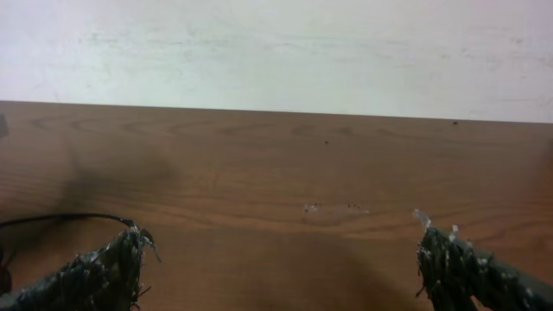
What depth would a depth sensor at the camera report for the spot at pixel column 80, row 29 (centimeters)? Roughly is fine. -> The depth is 55 cm.
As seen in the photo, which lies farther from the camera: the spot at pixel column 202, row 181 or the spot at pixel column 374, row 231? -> The spot at pixel column 202, row 181 is further away.
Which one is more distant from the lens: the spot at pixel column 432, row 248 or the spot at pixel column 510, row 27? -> The spot at pixel column 510, row 27, by depth.
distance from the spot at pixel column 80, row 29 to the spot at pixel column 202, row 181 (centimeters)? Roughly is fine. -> Just about 43 cm.
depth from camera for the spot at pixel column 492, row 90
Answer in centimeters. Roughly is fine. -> It's 55 cm away.
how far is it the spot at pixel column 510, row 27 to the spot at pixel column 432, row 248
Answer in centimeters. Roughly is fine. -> About 61 cm, straight-line.
